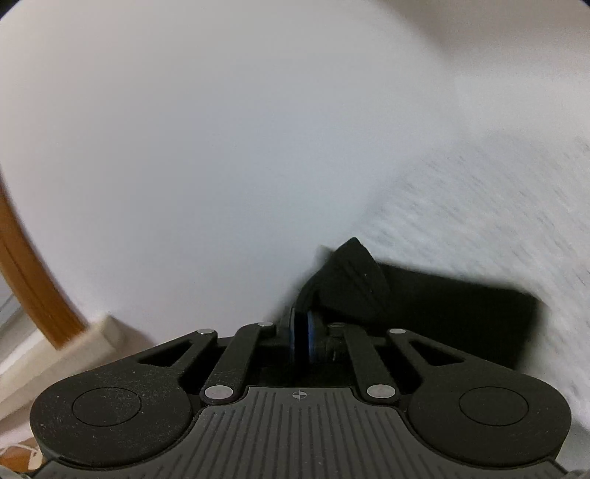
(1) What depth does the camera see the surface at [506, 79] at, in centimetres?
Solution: Approximately 22.9 cm.
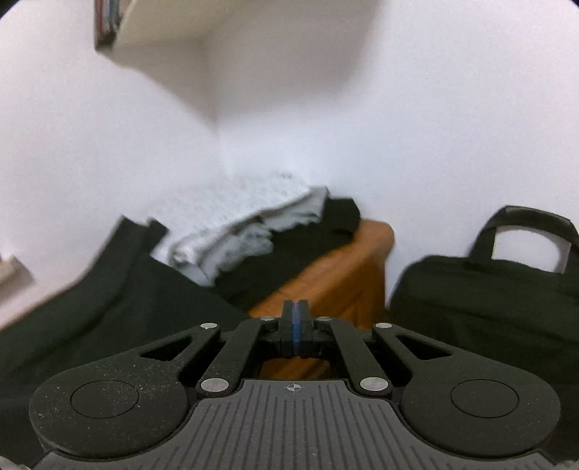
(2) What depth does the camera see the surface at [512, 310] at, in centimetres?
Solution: Approximately 22.8 cm.
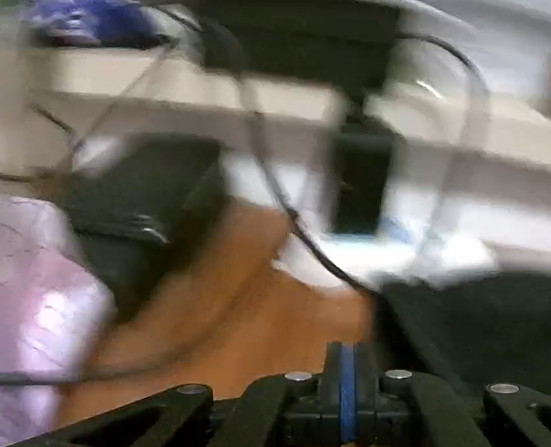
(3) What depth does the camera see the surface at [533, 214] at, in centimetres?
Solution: Approximately 34.5 cm.
